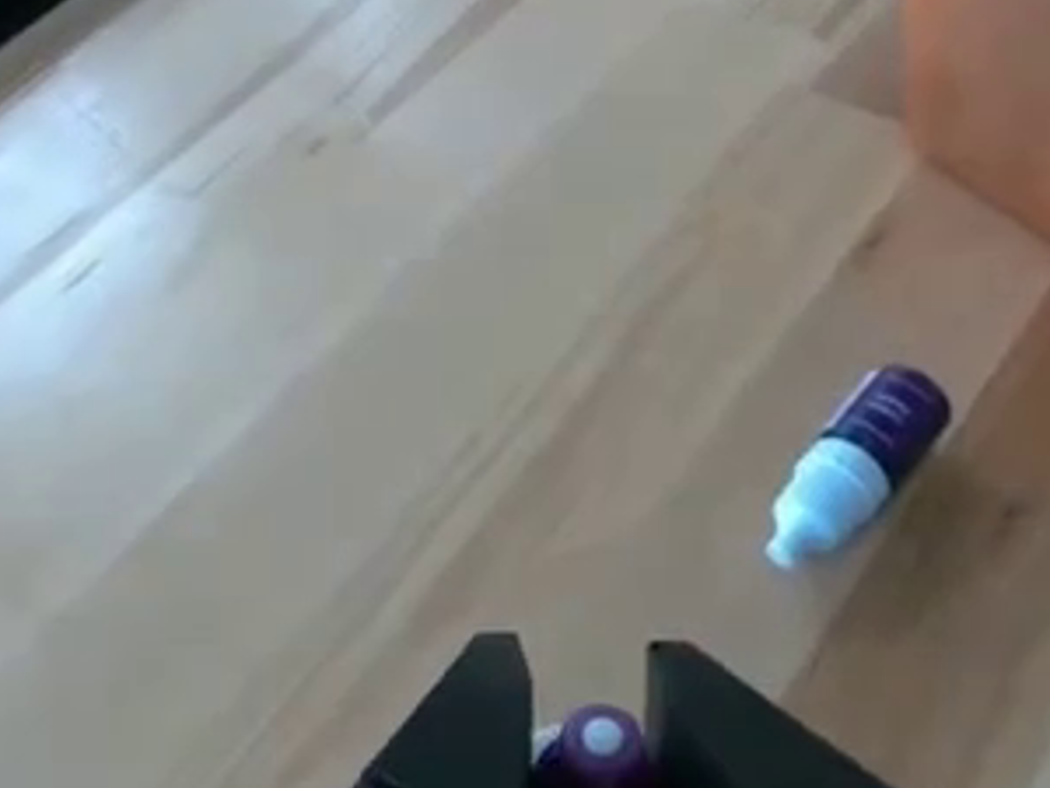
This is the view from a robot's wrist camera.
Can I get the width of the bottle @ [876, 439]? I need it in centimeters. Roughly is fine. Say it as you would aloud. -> two centimetres
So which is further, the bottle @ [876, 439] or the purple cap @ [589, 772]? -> the bottle
